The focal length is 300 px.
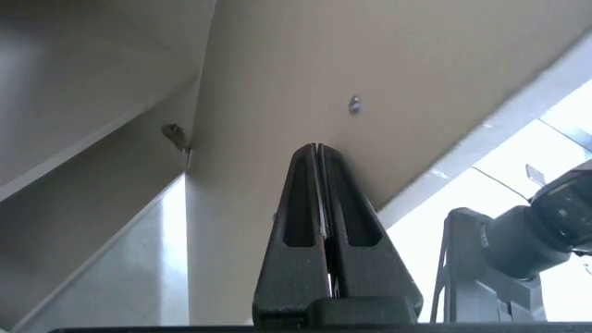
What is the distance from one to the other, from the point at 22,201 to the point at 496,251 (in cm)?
76.2

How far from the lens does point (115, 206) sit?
59.4 centimetres

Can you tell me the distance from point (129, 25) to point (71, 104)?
0.190 metres

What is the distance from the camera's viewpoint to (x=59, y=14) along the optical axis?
45.1 centimetres

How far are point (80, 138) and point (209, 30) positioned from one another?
240 mm

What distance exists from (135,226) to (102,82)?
1.356 ft

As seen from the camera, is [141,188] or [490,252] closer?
[490,252]

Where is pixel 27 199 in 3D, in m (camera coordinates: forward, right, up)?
(0.538, -0.483, -0.052)

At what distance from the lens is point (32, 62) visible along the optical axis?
0.389 metres

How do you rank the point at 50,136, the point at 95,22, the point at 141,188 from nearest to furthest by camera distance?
the point at 50,136 → the point at 95,22 → the point at 141,188

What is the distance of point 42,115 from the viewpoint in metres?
0.354

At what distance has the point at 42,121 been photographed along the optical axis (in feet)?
1.146

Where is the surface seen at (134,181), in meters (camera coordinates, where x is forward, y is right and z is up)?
(0.637, -0.341, -0.024)

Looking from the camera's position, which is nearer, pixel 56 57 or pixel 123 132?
pixel 56 57

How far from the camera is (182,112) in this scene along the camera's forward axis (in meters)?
0.578

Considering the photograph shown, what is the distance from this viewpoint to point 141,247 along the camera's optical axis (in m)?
0.694

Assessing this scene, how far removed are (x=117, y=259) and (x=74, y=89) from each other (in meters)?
0.419

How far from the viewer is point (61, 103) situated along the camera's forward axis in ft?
1.219

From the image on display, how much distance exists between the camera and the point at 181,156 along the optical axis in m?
0.661

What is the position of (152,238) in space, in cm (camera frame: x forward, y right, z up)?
(71.5, -34.1, -16.2)

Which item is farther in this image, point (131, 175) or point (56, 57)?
point (131, 175)

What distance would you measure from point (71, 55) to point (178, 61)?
14.2 cm

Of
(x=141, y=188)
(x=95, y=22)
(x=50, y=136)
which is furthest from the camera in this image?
(x=141, y=188)
